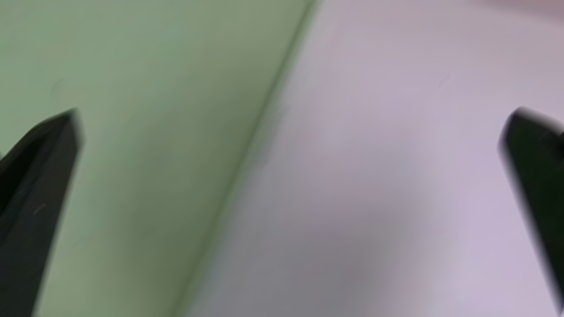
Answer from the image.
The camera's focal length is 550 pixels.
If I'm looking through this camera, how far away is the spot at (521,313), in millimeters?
225 millimeters
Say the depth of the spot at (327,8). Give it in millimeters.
279 millimeters
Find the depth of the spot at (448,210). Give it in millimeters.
241 millimeters
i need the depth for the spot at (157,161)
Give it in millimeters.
252 millimeters
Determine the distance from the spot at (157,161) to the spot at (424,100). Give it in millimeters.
126 millimeters
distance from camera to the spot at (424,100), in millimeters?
259 millimeters
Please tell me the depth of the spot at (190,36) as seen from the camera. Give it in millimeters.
275 millimeters
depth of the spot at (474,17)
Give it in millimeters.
274 millimeters
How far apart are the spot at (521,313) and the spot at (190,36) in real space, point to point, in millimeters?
193 millimeters
